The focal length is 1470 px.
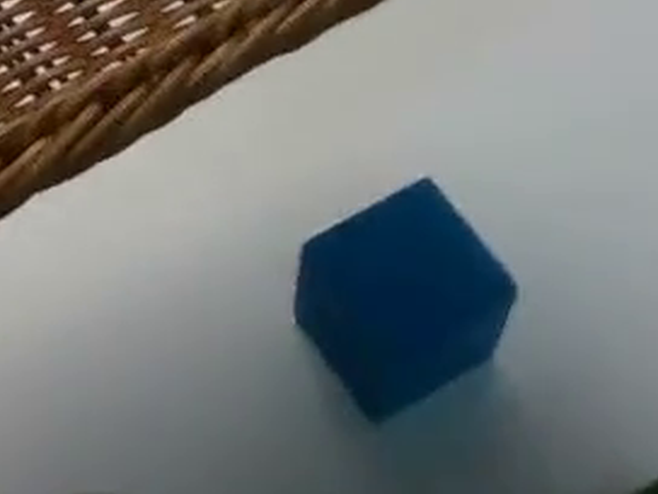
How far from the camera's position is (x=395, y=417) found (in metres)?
0.494

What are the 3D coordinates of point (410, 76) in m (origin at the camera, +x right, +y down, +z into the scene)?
(0.031, -0.066, 0.572)

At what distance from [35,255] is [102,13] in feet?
0.552

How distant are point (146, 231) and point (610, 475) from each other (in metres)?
0.178

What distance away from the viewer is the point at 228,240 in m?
0.526

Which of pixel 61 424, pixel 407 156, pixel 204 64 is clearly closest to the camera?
pixel 204 64

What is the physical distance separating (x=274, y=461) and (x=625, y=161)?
0.179 m

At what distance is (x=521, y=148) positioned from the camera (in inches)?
21.92

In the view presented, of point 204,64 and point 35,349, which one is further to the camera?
point 35,349

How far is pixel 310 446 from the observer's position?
0.487m

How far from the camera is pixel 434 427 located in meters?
0.494

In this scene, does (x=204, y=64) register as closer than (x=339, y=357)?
Yes

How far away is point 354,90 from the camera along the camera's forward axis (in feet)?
1.858

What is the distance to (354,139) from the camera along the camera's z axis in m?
0.554

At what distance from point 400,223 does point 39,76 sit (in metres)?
0.150

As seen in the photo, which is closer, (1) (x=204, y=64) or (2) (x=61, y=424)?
(1) (x=204, y=64)

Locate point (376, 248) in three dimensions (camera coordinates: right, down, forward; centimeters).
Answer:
(1.5, 0.0, 46.4)

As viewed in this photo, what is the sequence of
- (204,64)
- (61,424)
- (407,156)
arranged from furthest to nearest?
1. (407,156)
2. (61,424)
3. (204,64)

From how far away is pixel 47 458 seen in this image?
1.563ft

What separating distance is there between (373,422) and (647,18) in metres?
0.212

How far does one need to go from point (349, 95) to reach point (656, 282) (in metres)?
0.132

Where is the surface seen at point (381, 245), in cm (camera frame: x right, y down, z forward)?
(1.6, 0.0, 46.5)

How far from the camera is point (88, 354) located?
49.8 centimetres
